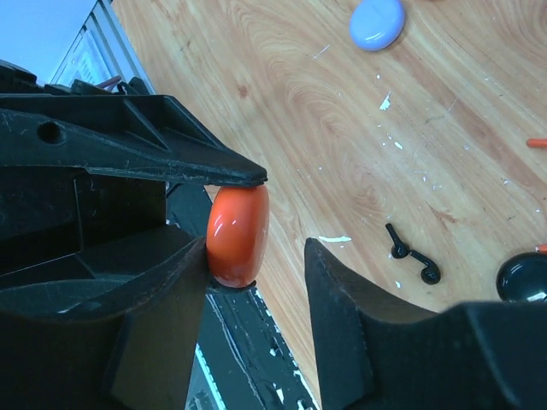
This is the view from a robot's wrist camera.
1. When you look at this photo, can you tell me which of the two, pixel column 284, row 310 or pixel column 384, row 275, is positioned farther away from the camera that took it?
pixel column 284, row 310
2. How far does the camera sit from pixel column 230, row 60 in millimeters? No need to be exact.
418 mm
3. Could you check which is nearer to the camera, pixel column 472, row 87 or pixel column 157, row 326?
pixel column 157, row 326
